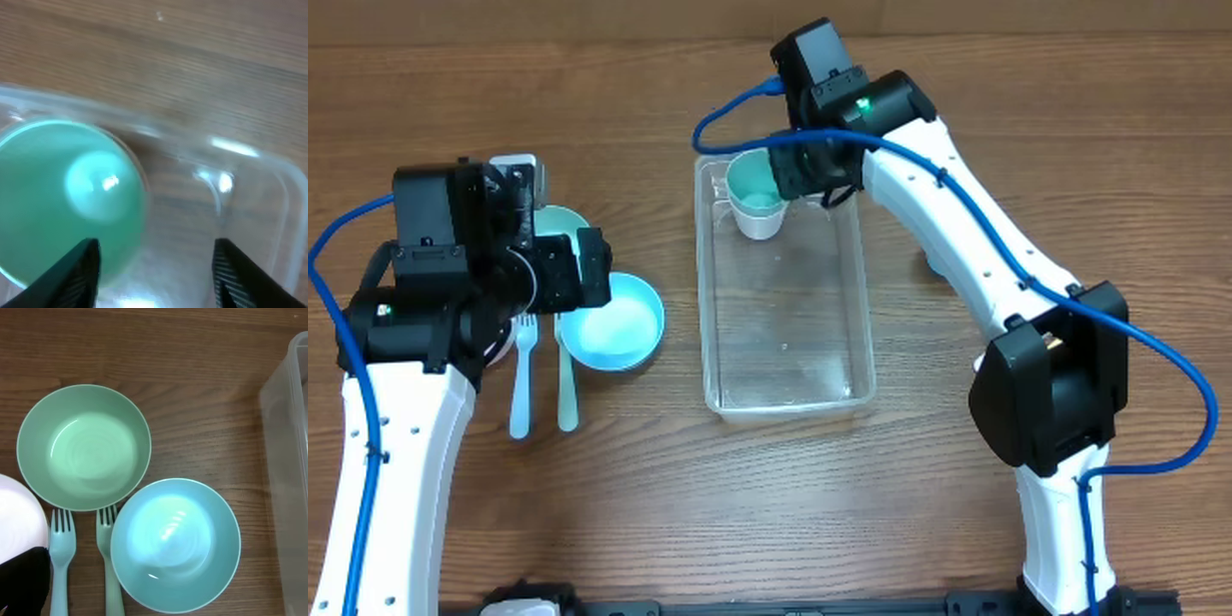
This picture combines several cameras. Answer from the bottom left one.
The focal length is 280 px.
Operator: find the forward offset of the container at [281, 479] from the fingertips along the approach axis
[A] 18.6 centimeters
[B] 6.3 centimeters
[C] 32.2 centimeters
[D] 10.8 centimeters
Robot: [A] 18.6 centimeters
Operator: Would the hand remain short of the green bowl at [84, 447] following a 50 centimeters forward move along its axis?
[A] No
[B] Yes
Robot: [A] No
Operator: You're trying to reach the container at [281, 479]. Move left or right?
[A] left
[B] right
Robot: [B] right
